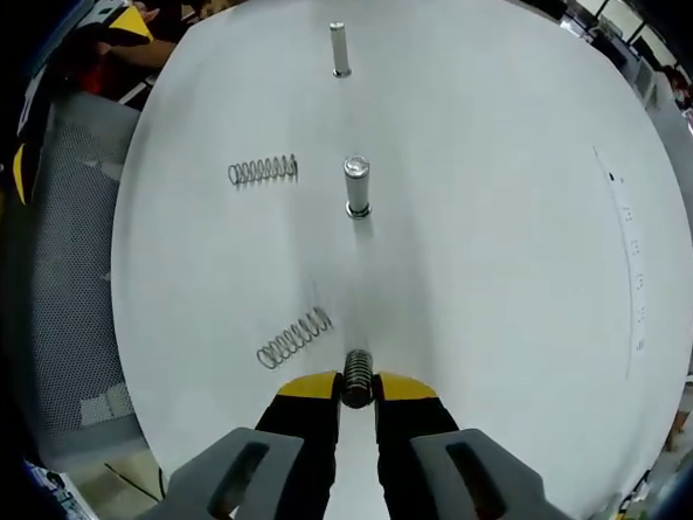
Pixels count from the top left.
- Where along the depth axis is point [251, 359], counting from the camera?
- 153 millimeters.
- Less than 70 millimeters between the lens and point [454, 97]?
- No.
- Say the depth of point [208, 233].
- 167 millimeters.
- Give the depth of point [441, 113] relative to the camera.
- 170 millimeters.
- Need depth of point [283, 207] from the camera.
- 166 millimeters.
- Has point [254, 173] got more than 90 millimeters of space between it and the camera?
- Yes.
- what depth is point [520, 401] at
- 134 millimeters.
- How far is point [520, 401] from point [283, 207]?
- 234 millimeters.
